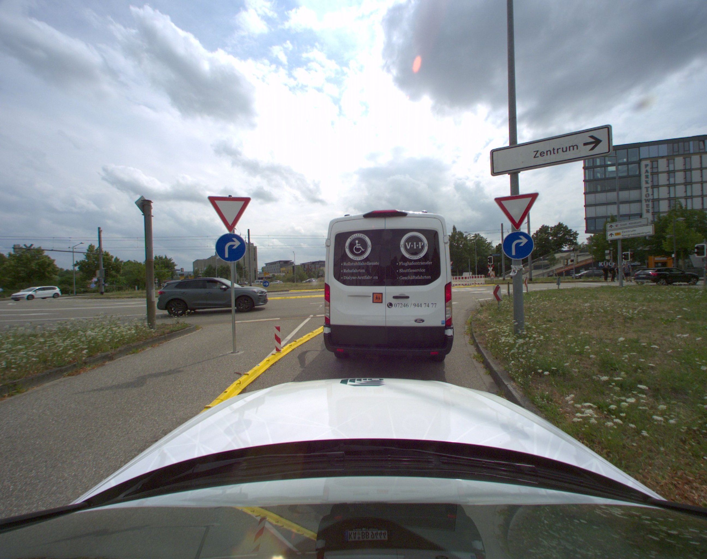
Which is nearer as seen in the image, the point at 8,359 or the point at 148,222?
the point at 8,359

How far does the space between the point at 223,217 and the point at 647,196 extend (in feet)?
284

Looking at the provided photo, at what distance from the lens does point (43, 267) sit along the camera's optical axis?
46.7m

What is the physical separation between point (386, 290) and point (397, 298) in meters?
0.19

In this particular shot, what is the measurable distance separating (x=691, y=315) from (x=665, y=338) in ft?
14.4

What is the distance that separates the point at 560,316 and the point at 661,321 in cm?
199

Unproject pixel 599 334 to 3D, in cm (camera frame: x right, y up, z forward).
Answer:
(500, -115, 548)

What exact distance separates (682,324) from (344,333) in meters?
7.84

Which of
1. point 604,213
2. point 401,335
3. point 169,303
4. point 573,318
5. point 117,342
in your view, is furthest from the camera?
point 604,213

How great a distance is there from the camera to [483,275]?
90.5 feet

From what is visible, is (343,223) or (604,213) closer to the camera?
(343,223)

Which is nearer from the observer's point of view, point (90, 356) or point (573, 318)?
point (90, 356)

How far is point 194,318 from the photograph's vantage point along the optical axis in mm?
10647

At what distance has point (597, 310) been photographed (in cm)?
847

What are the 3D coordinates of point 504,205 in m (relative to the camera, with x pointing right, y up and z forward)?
(3.15, 1.53, 5.71)

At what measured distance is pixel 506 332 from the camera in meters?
5.04

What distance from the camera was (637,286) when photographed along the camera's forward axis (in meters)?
19.2

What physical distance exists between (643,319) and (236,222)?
10313 millimetres

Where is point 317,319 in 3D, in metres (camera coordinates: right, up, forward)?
(-1.45, -1.47, 9.45)

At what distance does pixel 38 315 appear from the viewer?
13.4 metres

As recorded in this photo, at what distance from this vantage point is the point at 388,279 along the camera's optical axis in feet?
12.8

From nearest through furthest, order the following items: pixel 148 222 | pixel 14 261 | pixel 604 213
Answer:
pixel 148 222
pixel 14 261
pixel 604 213

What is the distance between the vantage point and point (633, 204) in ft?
195
